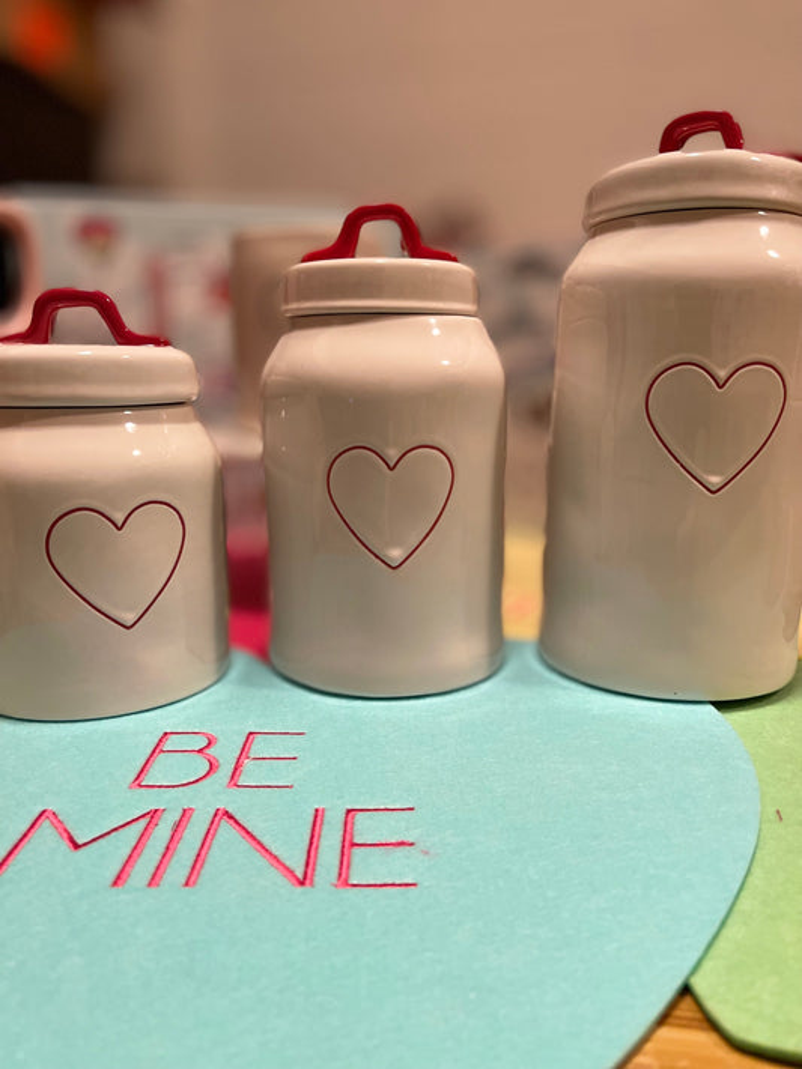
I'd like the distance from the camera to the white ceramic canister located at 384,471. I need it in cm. roughly 48.6 centimetres
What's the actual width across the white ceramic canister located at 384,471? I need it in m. roughly 0.103 metres
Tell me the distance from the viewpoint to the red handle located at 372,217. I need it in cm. roughly 49.4 centimetres
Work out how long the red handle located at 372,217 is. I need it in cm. roughly 6.7 centimetres
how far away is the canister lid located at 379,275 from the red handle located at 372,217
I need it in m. roughly 0.034 metres
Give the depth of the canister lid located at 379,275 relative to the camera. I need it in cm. roughly 47.7 centimetres
